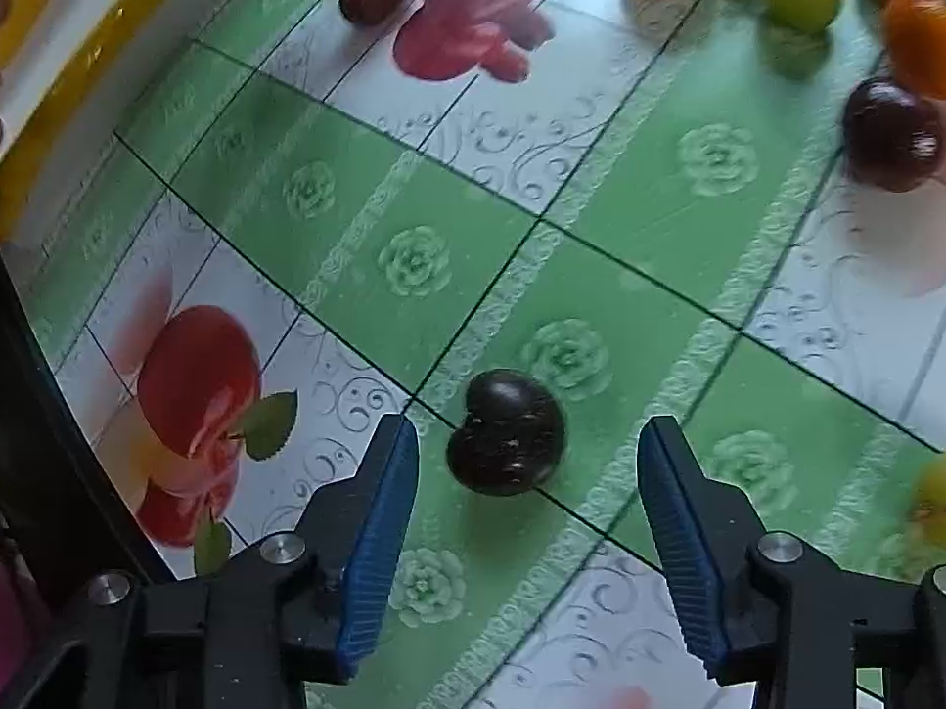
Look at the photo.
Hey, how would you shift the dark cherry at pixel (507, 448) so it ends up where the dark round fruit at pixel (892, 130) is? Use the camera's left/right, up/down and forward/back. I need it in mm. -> 96 to the right, 73 up and 1 forward
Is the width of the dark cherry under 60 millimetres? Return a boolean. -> true
